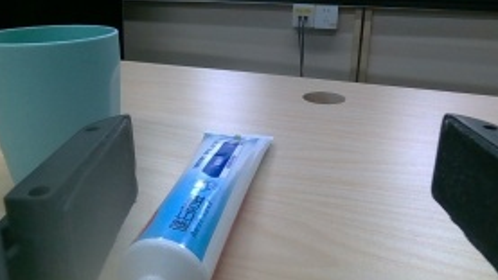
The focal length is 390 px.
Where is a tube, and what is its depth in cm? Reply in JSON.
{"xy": [173, 252], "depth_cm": 15.1}
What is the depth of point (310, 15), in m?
1.439
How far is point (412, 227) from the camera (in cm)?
22.4
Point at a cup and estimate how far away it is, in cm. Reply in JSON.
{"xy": [45, 65], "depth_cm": 21.5}
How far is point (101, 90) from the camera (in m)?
0.240
